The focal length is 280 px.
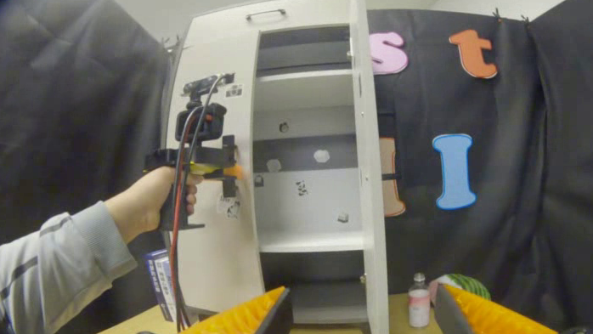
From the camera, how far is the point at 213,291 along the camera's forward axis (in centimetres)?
60.7

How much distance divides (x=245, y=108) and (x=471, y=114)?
81.8 cm

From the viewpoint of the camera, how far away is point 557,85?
0.661 metres

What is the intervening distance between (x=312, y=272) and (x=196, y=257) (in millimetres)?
465

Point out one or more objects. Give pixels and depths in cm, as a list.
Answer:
- shoe cabinet (224,27): 68.8 cm

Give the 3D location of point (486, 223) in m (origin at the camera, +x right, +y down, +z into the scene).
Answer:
(0.698, 0.242, 0.814)

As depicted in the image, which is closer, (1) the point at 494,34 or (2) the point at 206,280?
(2) the point at 206,280

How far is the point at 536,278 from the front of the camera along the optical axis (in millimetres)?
723

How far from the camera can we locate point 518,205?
2.608ft

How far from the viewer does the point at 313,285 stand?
0.850m

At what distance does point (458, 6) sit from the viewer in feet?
4.609

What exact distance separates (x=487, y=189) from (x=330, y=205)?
60.2 centimetres

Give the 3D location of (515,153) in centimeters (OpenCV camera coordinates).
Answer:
(80.5, -7.0, 77.5)

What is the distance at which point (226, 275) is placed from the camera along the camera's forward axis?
0.602 m

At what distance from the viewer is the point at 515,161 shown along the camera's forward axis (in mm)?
774

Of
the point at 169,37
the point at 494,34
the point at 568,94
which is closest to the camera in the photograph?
the point at 568,94

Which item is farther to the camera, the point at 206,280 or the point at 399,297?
the point at 399,297

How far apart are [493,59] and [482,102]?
0.257 metres
